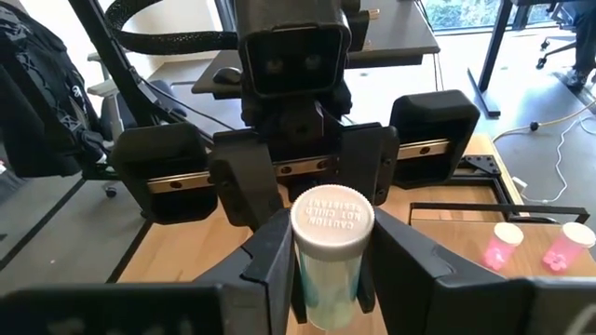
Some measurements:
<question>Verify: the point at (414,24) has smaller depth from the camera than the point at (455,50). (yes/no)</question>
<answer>yes</answer>
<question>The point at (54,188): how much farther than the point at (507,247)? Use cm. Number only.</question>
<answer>182</answer>
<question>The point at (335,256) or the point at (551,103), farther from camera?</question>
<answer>point at (551,103)</answer>
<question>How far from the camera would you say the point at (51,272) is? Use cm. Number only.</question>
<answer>160</answer>
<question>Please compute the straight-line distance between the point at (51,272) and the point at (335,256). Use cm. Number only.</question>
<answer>210</answer>
